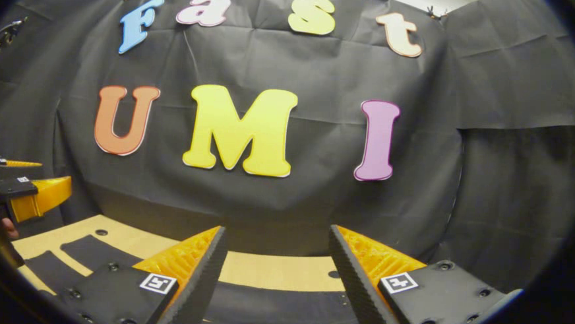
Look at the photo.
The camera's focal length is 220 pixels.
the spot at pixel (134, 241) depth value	565 millimeters
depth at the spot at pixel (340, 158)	689 millimeters
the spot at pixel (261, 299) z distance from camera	433 millimeters
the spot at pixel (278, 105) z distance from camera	686 millimeters
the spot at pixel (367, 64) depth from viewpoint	727 millimeters
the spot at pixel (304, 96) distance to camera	699 millimeters
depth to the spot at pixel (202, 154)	664 millimeters
